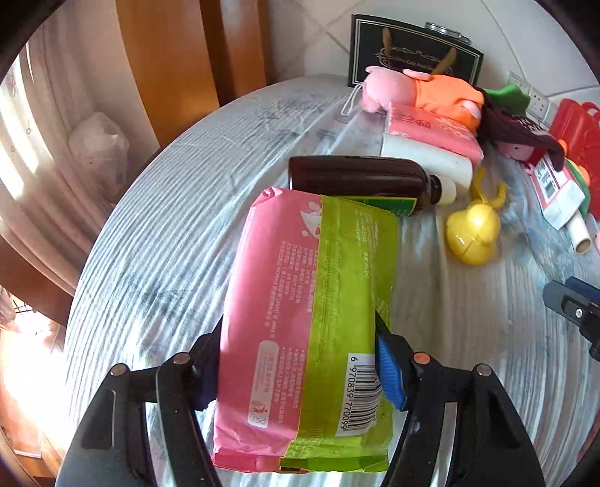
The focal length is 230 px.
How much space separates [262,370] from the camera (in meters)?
0.08

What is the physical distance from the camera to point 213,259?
17.4cm

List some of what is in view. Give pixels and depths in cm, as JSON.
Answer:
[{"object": "brown bottle", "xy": [360, 180], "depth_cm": 14.4}]

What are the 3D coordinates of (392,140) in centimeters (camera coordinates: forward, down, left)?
(18.9, -10.8, -8.9)

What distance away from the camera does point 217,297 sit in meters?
0.16

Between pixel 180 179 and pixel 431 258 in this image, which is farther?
pixel 180 179

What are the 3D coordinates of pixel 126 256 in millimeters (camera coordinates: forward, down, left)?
(180, 3, 169)

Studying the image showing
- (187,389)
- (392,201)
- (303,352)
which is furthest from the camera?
(392,201)

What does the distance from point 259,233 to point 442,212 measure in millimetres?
184

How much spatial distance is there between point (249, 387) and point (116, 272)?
0.19m

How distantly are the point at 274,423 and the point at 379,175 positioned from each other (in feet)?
0.50

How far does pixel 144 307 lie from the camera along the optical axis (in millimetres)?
152

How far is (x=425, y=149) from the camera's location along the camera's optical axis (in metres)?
0.18

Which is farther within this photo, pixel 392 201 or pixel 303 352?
pixel 392 201

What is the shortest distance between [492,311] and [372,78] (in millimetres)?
309

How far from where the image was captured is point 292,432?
6.7 cm

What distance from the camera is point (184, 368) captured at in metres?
0.07

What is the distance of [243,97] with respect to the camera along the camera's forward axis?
1.213ft
